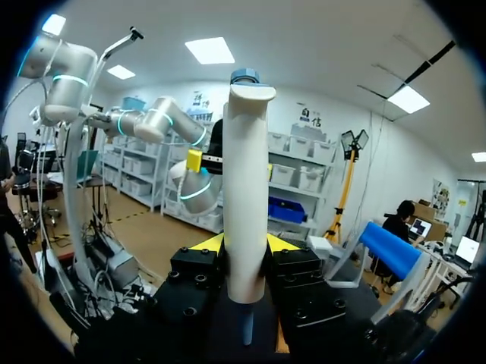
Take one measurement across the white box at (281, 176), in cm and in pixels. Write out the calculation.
True size ≈ 22.9 cm
Edges: (280, 184), (284, 166)
Size in the image = √((284 − 280)² + (184 − 166)²) = 18 px
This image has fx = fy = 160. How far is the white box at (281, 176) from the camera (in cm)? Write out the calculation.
Distance from the camera = focal length × true size / size in the image = 160 × 22.9 / 18 = 203.6 cm
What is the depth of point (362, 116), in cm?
215.0
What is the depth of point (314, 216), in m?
2.274
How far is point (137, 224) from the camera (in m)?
1.796
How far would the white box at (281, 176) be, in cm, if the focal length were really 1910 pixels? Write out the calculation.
Distance from the camera = focal length × true size / size in the image = 1910 × 22.9 / 18 = 2429.9 cm
